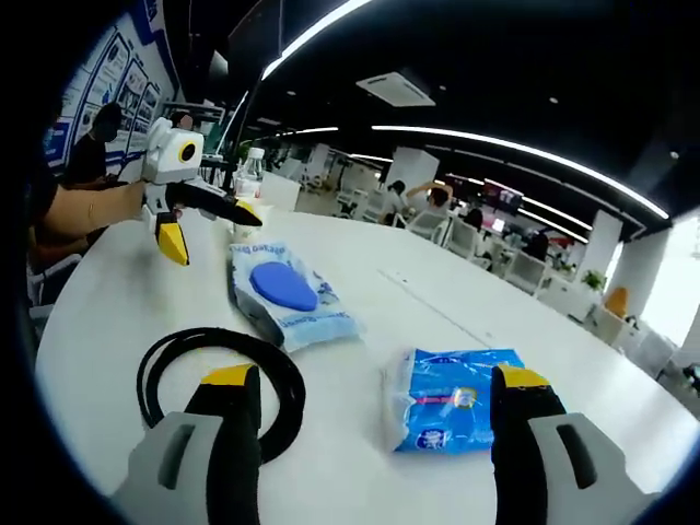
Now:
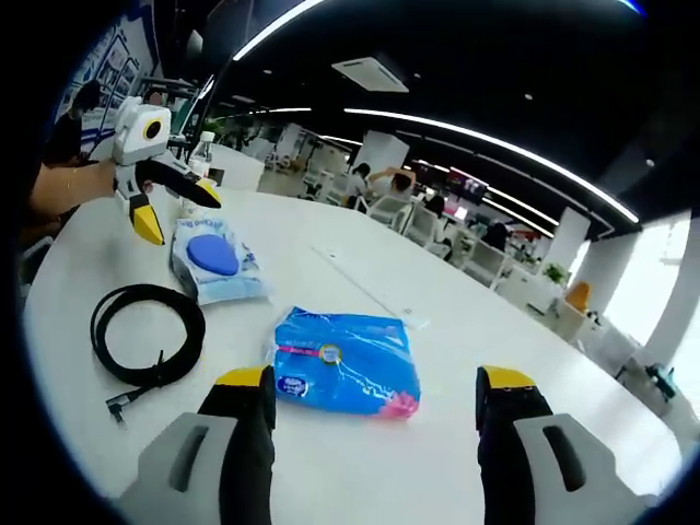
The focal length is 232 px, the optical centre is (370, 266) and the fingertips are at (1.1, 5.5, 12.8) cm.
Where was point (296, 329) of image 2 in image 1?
[431, 377]
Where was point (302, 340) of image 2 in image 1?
[436, 387]
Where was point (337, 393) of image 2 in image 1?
[472, 437]
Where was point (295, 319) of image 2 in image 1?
[429, 366]
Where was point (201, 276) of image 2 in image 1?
[281, 315]
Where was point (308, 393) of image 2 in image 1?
[447, 444]
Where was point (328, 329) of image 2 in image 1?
[465, 373]
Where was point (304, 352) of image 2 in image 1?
[440, 400]
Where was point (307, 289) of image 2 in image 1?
[395, 321]
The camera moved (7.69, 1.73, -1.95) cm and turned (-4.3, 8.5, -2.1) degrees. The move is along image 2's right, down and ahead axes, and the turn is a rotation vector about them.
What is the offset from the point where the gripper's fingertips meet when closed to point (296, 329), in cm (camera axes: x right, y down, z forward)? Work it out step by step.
In image 1: (431, 377)
Lens distortion: too large to triangulate
Estimated depth: about 17.2 cm
Right of the camera: about -5.8 cm
Down from the camera: about 5.0 cm
From the fingertips = (right, down, depth) - fingertips = (-5.8, 5.0, 17.2) - (1.1, 5.5, 12.8) = (-6.9, -0.5, 4.4) cm
If I closed now, would that point be between the fingertips? no
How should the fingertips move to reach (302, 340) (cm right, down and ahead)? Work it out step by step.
In image 1: (436, 387)
Lens distortion: too large to triangulate
Estimated depth: about 17.3 cm
Right of the camera: about -5.4 cm
Down from the camera: about 5.9 cm
From the fingertips = (right, down, depth) - fingertips = (-5.4, 5.9, 17.3) - (1.1, 5.5, 12.8) = (-6.5, 0.4, 4.5) cm
If I closed now, would that point be between the fingertips? no
